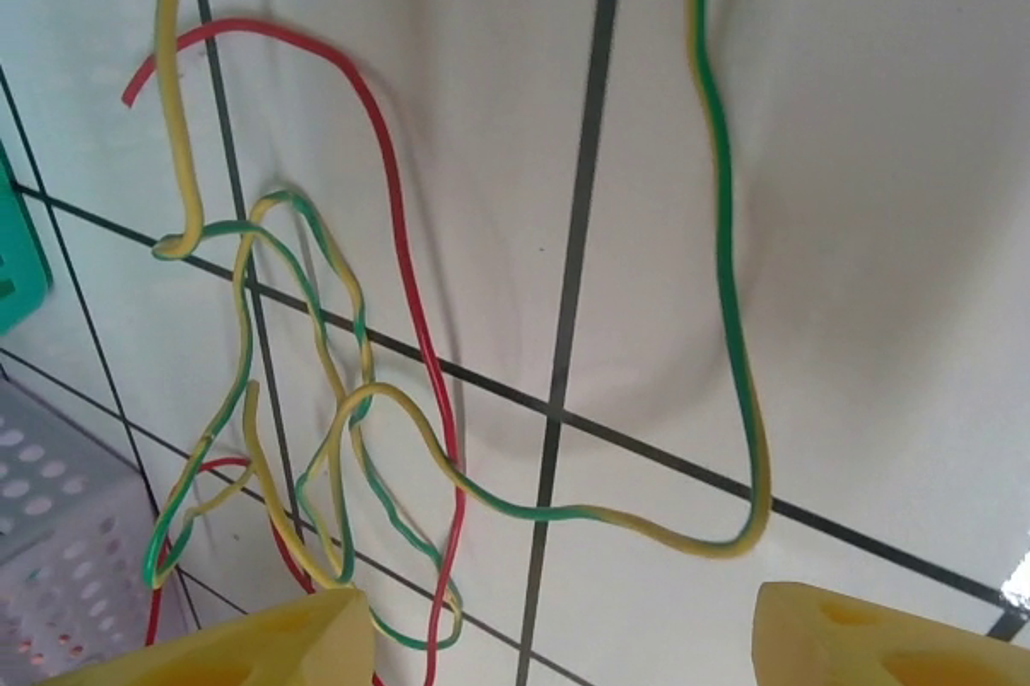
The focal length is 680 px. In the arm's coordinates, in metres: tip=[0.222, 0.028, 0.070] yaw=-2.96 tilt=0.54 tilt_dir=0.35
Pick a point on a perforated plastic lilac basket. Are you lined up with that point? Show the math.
Perforated plastic lilac basket: pixel (74, 504)
Spot straight below the gripper: (710, 401)
Error right in the picture ≈ -0.251 m
Error up in the picture ≈ -0.111 m
Picture right, in the arm's axes = (cos(yaw), sin(yaw)) = (cos(-2.96), sin(-2.96)) = (-0.984, -0.181)
Picture up, in the arm's axes = (-sin(yaw), cos(yaw)) = (0.181, -0.984)
Move = error right × picture right + error up × picture up = -0.251 × (-0.984, -0.181) + (-0.111) × (0.181, -0.984) = (0.227, 0.155) m
Goal = tip + move = (0.222, 0.028) + (0.227, 0.155) = (0.449, 0.183) m
Distance to move = √(0.227² + 0.155²) = 0.275 m
Lined up (within 0.02 m)? 0.275 ≥ 0.02, so no
